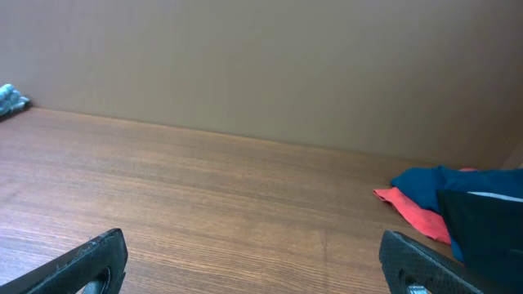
end effector lateral offset to the black garment at <484, 219>: 29.6 centimetres to the right.
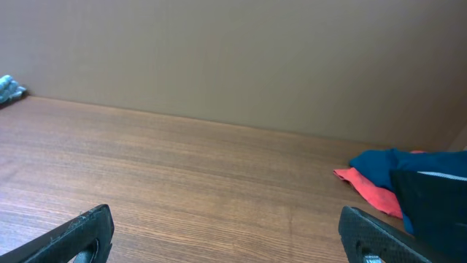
end effector lateral offset to the blue garment at <375, 161>: 27.1 centimetres to the right.
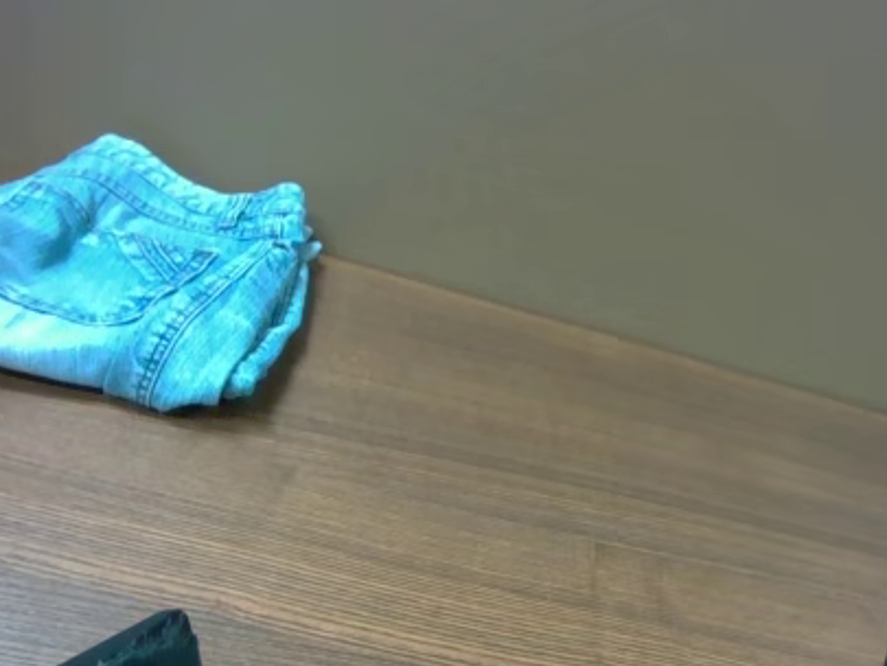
end effector lateral offset to the blue garment at <97, 274>: 26.9 centimetres to the left.
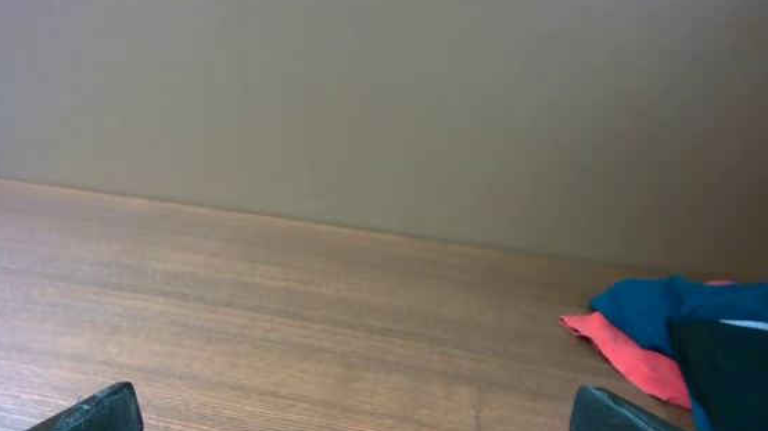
end effector lateral offset to the red garment at <652, 370>: 25.2 centimetres to the right.
